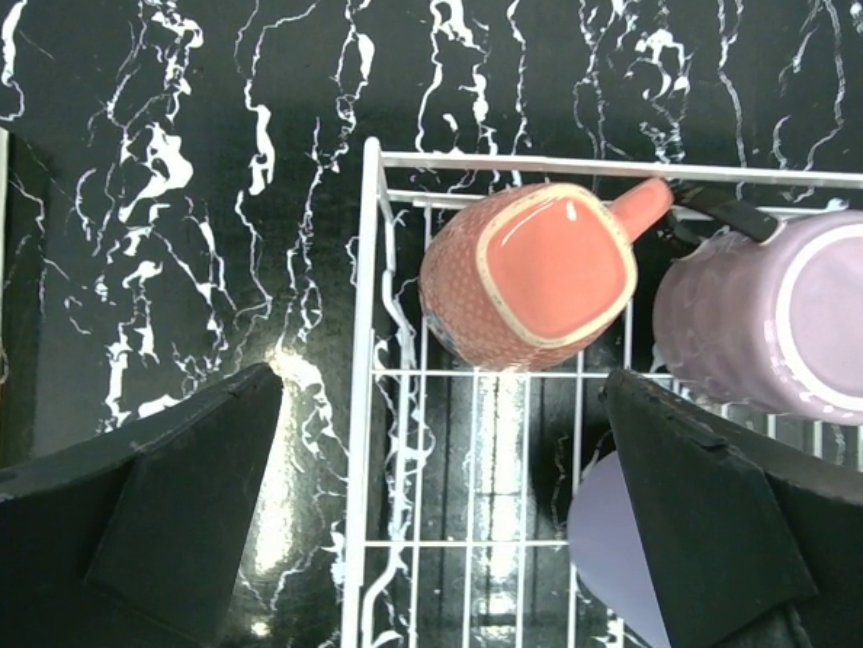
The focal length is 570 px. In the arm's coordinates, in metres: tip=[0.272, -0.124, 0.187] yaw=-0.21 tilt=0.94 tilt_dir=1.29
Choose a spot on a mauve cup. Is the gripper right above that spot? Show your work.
Mauve cup: at (793, 321)
Going straight down, the gripper lands at: (420, 359)
Offset right in the picture ≈ 0.133 m
Offset up in the picture ≈ 0.018 m
Picture right, in the arm's axes = (cos(yaw), sin(yaw)) = (cos(-0.21), sin(-0.21)) = (0.978, -0.208)
Picture up, in the arm's axes = (-sin(yaw), cos(yaw)) = (0.208, 0.978)
Move = offset right · picture right + offset up · picture up = 0.133 · (0.978, -0.208) + 0.018 · (0.208, 0.978) = (0.134, -0.010) m
Goal = tip + move = (0.272, -0.124) + (0.134, -0.010) = (0.406, -0.134) m
Length of the move = √(0.134² + (-0.010)²) = 0.134 m
Lined up (within 0.02 m)? 0.134 ≥ 0.02, so no
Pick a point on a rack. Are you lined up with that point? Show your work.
Rack: at (458, 560)
Going straight down, the gripper lands at: (420, 359)
Offset right in the picture ≈ 0.023 m
Offset up in the picture ≈ -0.115 m
Picture right, in the arm's axes = (cos(yaw), sin(yaw)) = (cos(-0.21), sin(-0.21)) = (0.978, -0.208)
Picture up, in the arm's axes = (-sin(yaw), cos(yaw)) = (0.208, 0.978)
Move = offset right · picture right + offset up · picture up = 0.023 · (0.978, -0.208) + (-0.115) · (0.208, 0.978) = (-0.001, -0.117) m
Goal = tip + move = (0.272, -0.124) + (-0.001, -0.117) = (0.271, -0.241) m
Length of the move = √((-0.001)² + (-0.117)²) = 0.117 m
Lined up (within 0.02 m)? 0.117 ≥ 0.02, so no
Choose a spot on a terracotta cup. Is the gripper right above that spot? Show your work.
Terracotta cup: at (529, 273)
Going straight down, the gripper lands at: (420, 359)
Offset right in the picture ≈ 0.029 m
Offset up in the picture ≈ 0.032 m
Picture right, in the arm's axes = (cos(yaw), sin(yaw)) = (cos(-0.21), sin(-0.21)) = (0.978, -0.208)
Picture up, in the arm's axes = (-sin(yaw), cos(yaw)) = (0.208, 0.978)
Move = offset right · picture right + offset up · picture up = 0.029 · (0.978, -0.208) + 0.032 · (0.208, 0.978) = (0.035, 0.025) m
Goal = tip + move = (0.272, -0.124) + (0.035, 0.025) = (0.307, -0.099) m
Length of the move = √(0.035² + 0.025²) = 0.043 m
Lined up (within 0.02 m)? 0.043 ≥ 0.02, so no
